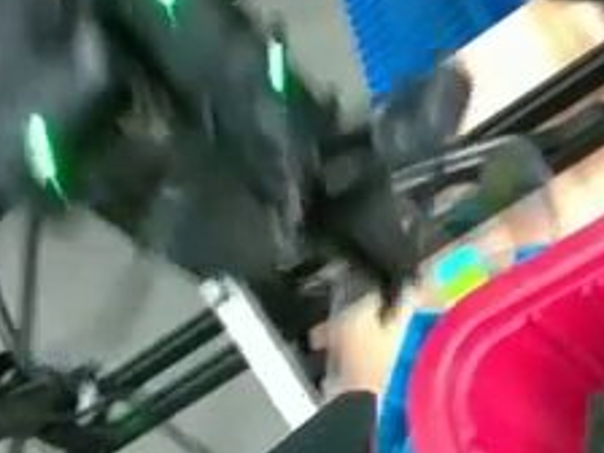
Give the depth of point (510,28) relative to the camera. Measure in cm. Round it.

76cm

If I'm looking through this camera, how far away is point (505,246) (cm)? Round it.

64cm

Depth reading at point (311,101) (cm)? Round it.

40cm

Depth of point (4,4) from the viewer (cm)? Round it.

36cm

From the camera's point of view, is point (39,289) more than 100cm away?

yes

Work out how far point (211,235) is from the camera's viewpoint. Measure in cm. Round it.

40cm

Need depth of point (467,297) from the camera. Measure in cm. Round it.

37cm

